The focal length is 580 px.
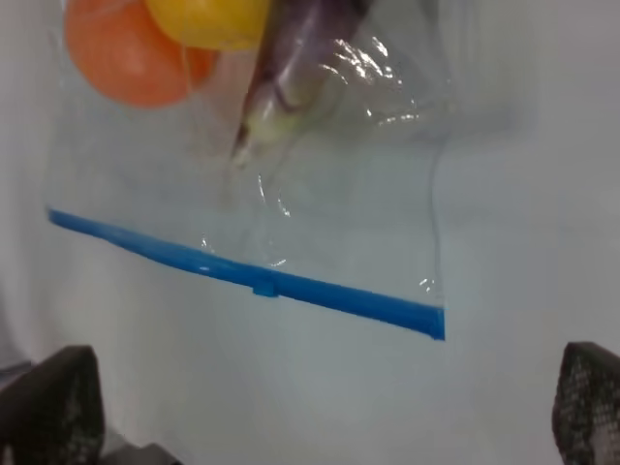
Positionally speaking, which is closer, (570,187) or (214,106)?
(570,187)

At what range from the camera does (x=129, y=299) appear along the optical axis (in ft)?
1.651

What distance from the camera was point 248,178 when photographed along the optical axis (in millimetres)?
347

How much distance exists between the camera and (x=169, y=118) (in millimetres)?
396

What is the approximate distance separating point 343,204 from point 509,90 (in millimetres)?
101

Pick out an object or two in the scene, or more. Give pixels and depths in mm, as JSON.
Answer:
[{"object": "bag", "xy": [329, 194], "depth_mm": 300}]

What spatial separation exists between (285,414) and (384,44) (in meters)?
0.229

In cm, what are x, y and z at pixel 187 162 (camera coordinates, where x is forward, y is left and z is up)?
(39.2, 8.1, 5.0)

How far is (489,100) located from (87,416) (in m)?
0.183

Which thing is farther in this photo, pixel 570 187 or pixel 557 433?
pixel 570 187

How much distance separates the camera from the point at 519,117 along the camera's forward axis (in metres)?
0.220

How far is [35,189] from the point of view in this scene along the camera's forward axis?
24.36 inches

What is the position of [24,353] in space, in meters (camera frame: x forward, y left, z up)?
(0.764, 0.367, -0.151)

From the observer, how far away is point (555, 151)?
0.697 feet

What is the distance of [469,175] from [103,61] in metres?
0.189

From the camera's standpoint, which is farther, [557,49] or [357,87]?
[357,87]

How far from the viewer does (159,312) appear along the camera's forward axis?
466mm

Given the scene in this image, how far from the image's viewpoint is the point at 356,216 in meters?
0.290
